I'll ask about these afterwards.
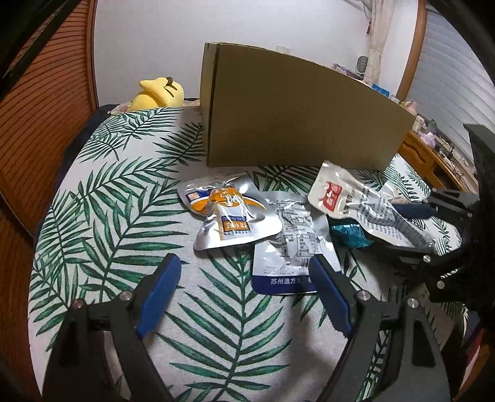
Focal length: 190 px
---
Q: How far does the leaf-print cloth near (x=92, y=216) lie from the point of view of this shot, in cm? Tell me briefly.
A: About 12.7 centimeters from the camera.
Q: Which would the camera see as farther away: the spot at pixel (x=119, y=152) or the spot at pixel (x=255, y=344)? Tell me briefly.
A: That would be the spot at pixel (x=119, y=152).
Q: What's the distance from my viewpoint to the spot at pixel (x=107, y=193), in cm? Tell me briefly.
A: Estimated at 14.7 centimeters.
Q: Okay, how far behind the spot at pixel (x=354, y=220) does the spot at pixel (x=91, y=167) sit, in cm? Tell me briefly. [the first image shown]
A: By about 3.0 centimeters.
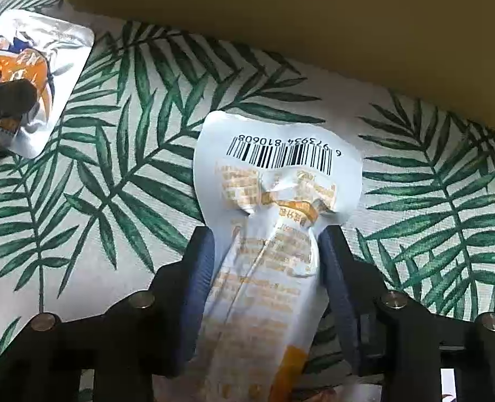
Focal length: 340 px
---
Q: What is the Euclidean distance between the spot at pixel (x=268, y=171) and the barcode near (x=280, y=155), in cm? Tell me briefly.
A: approx 0.9 centimeters
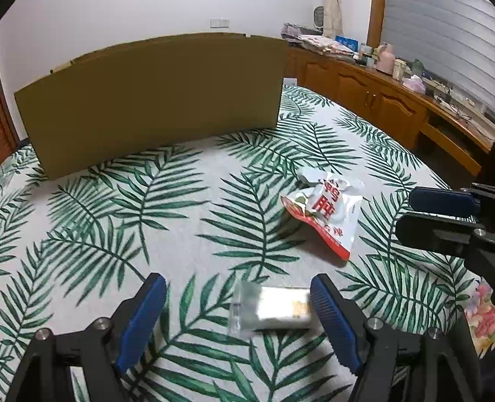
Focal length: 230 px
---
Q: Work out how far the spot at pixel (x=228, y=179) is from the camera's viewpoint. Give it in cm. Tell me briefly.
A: It's about 21.3 centimeters away.
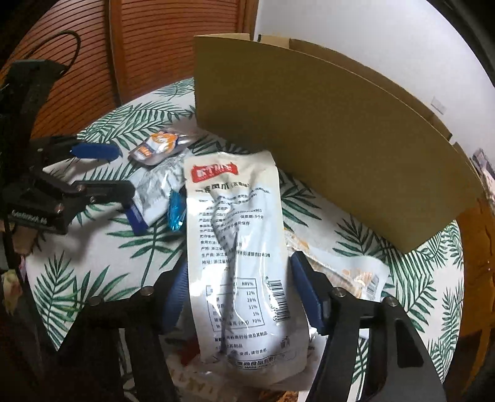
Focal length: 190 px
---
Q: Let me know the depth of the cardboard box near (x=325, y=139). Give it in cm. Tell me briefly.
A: Somewhere near 14.2 centimeters.
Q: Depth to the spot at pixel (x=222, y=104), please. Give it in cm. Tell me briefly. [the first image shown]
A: I'd estimate 14.7 centimeters.
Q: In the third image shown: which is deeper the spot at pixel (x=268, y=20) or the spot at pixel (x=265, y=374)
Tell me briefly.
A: The spot at pixel (x=268, y=20) is the farther one.
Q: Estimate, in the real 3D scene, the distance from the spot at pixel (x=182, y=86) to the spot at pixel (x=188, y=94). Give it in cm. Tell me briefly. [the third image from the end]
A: Estimated: 0.7 centimeters.
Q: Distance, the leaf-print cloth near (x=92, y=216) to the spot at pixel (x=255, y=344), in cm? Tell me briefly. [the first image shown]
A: They're about 16.3 centimeters apart.
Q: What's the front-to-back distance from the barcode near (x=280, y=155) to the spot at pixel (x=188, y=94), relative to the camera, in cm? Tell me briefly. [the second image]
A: 2.8 centimeters, approximately.
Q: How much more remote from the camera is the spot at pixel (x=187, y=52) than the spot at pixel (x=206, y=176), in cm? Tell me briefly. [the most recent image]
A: Roughly 49.0 centimeters.
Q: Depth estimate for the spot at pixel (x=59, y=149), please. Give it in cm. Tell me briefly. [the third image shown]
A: Depth: 18.6 centimeters.
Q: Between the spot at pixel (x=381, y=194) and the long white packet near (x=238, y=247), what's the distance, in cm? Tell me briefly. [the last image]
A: Around 13.3 centimeters, point to point.
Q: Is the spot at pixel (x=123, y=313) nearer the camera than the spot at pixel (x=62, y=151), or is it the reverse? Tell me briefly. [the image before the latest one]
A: The spot at pixel (x=123, y=313) is closer to the camera.
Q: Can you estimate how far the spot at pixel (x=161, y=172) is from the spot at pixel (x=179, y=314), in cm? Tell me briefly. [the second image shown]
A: Estimated: 7.8 centimeters.
